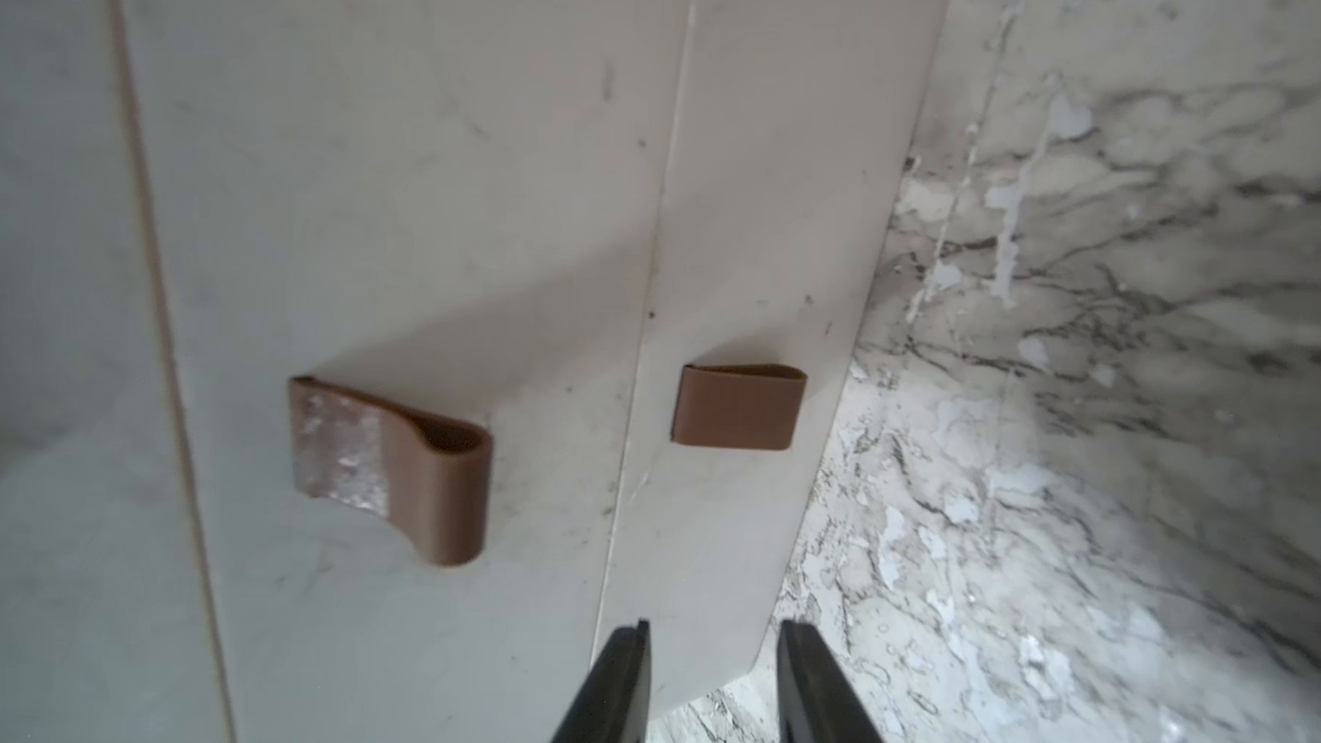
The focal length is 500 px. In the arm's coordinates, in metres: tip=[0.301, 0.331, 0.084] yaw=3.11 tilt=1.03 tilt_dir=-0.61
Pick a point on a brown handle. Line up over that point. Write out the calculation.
Brown handle: at (738, 406)
Where the gripper would land: (927, 572)
Error right in the picture ≈ -0.023 m
Error up in the picture ≈ 0.044 m
Picture right, in the arm's axes = (cos(yaw), sin(yaw)) = (cos(3.11), sin(3.11)) = (-1.000, 0.032)
Picture up, in the arm's axes = (-sin(yaw), cos(yaw)) = (-0.032, -1.000)
Move = error right × picture right + error up × picture up = -0.023 × (-1.000, 0.032) + 0.044 × (-0.032, -1.000) = (0.022, -0.045) m
New position = tip + move = (0.301, 0.331) + (0.022, -0.045) = (0.323, 0.286) m
Distance to move = √(0.022² + (-0.045)²) = 0.050 m
Already lined up (within 0.02 m)? 0.050 ≥ 0.02, so no
